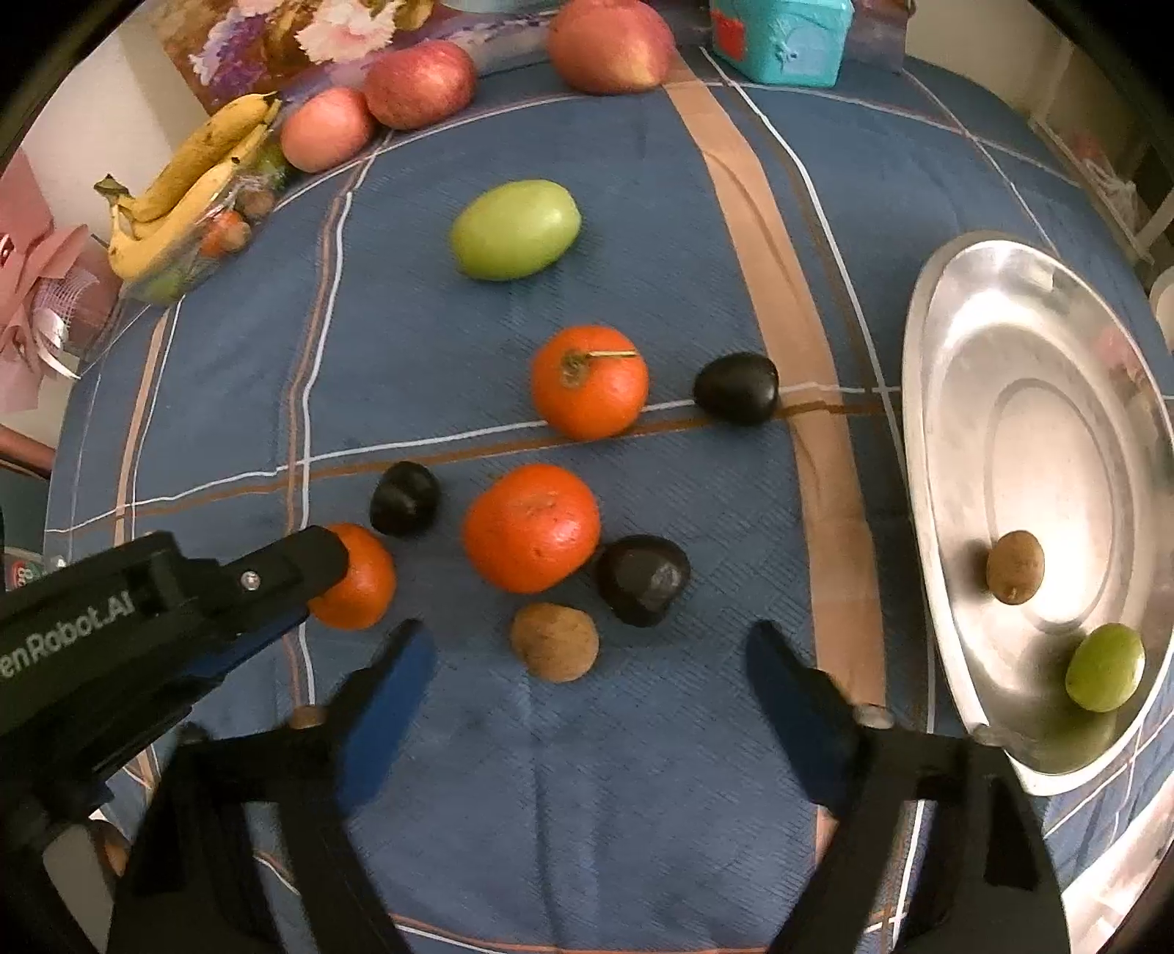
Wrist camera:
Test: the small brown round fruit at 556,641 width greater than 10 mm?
yes
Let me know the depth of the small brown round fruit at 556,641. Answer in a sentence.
It's 120 mm away.
